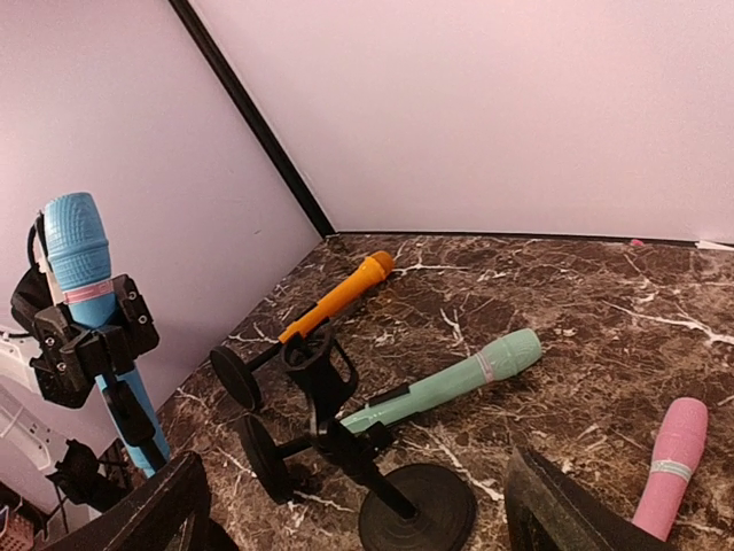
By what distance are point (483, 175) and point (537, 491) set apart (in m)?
0.577

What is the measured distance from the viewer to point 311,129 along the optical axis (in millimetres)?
785

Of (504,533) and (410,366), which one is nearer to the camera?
(504,533)

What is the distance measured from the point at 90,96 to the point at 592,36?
2.841ft

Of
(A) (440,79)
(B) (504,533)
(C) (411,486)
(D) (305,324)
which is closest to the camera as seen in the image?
(B) (504,533)

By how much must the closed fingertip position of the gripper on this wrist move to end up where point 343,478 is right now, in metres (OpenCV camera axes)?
(-0.015, 0.176, 0.313)

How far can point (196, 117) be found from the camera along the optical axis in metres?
0.781

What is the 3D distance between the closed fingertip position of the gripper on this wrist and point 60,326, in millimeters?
226

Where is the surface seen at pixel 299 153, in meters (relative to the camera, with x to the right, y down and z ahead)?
(-0.131, -0.285, 0.874)

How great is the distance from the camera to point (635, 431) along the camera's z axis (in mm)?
276

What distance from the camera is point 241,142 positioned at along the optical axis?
0.861 meters

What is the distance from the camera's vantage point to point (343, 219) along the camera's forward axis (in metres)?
0.948

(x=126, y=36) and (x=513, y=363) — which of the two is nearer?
(x=513, y=363)

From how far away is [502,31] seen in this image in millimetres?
403

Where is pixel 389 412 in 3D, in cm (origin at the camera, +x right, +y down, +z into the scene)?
(3.5, 14.3, 39.8)

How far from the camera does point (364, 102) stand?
2.110 ft

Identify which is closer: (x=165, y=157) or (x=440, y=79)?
(x=440, y=79)

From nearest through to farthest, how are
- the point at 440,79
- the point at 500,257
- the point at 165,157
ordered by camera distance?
the point at 440,79
the point at 500,257
the point at 165,157

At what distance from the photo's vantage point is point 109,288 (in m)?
0.228

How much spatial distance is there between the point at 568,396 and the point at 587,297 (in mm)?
141

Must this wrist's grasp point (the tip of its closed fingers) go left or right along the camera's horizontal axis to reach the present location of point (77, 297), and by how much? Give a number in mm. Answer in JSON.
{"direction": "left", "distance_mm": 181}

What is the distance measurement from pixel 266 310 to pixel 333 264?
0.173 m

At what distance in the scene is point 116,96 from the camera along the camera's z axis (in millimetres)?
655

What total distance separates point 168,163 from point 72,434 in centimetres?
62.5

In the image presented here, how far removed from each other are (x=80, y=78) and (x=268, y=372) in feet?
2.310

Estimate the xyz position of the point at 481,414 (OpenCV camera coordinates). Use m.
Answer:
(0.132, 0.146, 0.386)

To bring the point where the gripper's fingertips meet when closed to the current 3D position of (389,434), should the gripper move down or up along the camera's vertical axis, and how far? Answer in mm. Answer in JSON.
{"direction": "down", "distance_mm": 57}
